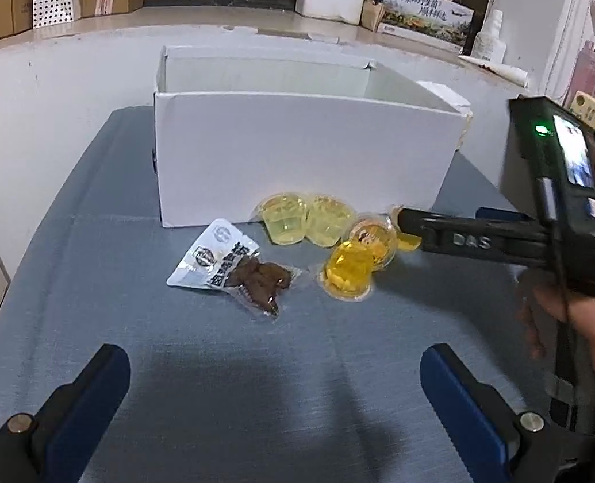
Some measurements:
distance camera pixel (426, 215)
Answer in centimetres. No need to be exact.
24
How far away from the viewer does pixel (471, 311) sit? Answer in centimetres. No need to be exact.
28
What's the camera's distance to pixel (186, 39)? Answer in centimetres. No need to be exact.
48
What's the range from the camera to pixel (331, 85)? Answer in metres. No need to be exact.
0.45
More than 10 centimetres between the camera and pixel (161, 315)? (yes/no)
yes
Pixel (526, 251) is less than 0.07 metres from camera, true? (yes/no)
no
